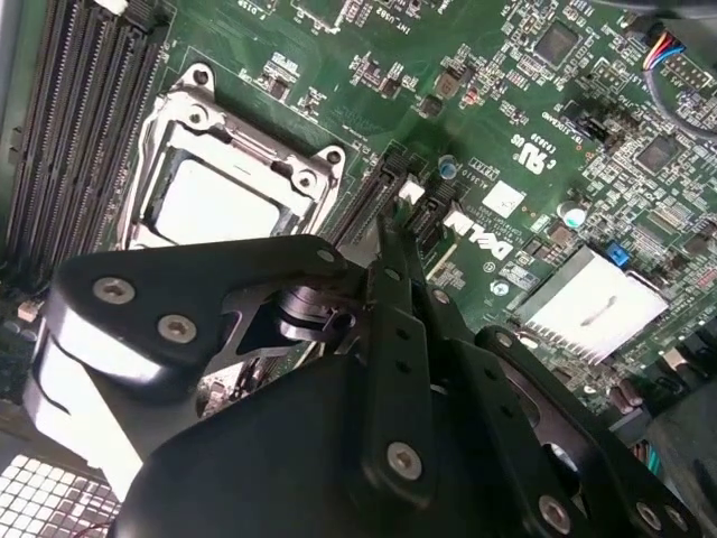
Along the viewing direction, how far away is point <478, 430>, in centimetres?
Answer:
8
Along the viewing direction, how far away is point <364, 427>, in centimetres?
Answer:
7
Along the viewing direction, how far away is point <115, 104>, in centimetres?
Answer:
17
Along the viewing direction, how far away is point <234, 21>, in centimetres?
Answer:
15
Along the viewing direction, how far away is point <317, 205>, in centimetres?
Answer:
18
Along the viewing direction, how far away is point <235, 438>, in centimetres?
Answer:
7
